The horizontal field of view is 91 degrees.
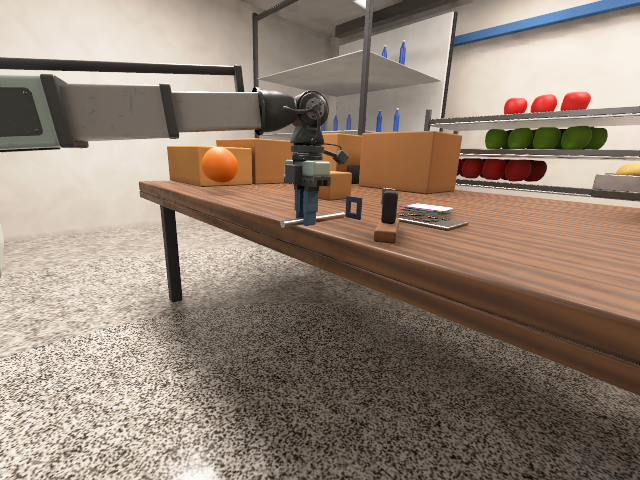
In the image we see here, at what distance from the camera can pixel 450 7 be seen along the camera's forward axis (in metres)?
4.170

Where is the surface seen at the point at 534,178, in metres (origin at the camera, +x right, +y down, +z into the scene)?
(1.763, -0.505, 2.569)

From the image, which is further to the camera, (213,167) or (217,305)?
(217,305)

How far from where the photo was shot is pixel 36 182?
3.390 meters

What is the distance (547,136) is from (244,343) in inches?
100.93

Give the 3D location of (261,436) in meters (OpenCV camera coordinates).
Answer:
(-0.212, 0.712, 1.132)

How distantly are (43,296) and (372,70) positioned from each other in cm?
364.8

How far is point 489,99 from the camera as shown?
13.137ft

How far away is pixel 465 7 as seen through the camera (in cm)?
404.1

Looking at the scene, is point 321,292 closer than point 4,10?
Yes

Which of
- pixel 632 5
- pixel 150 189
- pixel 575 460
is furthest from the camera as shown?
pixel 632 5

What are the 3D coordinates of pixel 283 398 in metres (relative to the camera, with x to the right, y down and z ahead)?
(-0.153, 0.666, 1.312)

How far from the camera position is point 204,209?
1290 mm

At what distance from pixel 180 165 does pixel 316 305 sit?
1238mm

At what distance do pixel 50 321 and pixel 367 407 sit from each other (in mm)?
1867

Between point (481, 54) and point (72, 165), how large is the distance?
202.22 inches

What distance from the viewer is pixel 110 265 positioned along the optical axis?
2742 millimetres

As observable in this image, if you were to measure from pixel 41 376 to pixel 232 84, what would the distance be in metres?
4.367

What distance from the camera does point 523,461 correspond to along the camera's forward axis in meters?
1.072

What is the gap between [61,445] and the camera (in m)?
1.071

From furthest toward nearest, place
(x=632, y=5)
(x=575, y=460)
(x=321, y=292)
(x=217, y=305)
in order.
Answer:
(x=632, y=5)
(x=321, y=292)
(x=217, y=305)
(x=575, y=460)

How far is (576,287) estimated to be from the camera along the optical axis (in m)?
0.495

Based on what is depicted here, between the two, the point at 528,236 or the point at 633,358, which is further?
the point at 528,236
